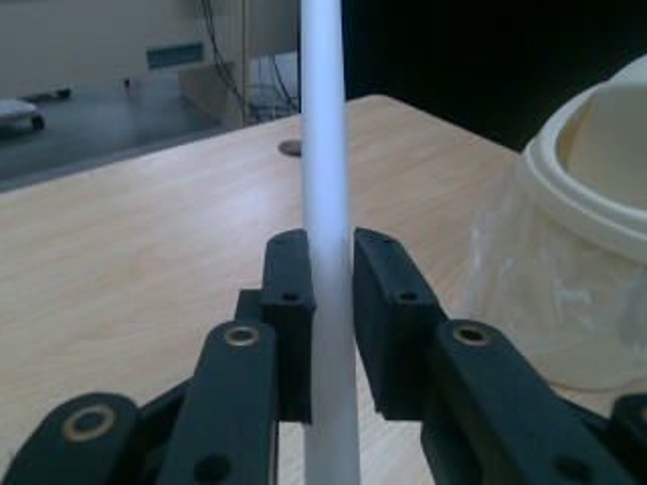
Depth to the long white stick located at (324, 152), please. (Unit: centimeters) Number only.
10.9
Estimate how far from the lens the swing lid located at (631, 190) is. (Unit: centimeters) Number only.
27.4
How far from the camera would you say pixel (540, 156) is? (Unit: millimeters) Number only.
281
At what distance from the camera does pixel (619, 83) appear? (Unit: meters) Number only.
0.272
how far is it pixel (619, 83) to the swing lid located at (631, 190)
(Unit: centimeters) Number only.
6.3
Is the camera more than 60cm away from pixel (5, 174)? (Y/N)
Y.
